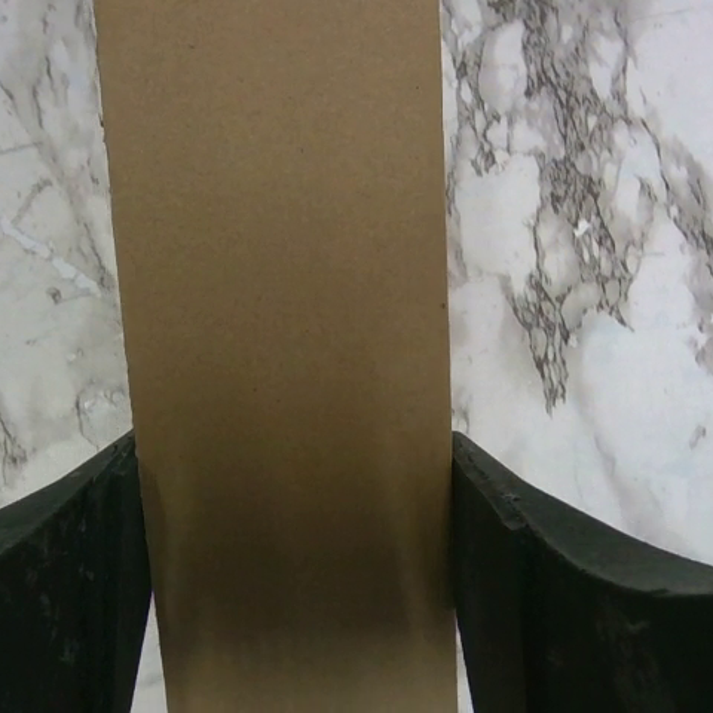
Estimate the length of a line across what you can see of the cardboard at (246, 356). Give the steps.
Real size ≈ 5.8 cm
Endpoints: (128, 361), (447, 350)
Apparent size = sqrt((447 - 128)^2 + (361 - 350)^2) = 319 px
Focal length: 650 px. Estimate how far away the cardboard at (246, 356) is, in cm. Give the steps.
Depth = focal length * real size / apparent size = 650 * 5.8 / 319 = 11.8 cm
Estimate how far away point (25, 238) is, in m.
0.290
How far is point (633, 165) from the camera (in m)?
0.308
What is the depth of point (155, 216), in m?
0.114
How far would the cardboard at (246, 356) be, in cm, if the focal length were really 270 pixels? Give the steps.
Depth = focal length * real size / apparent size = 270 * 5.8 / 319 = 4.9 cm
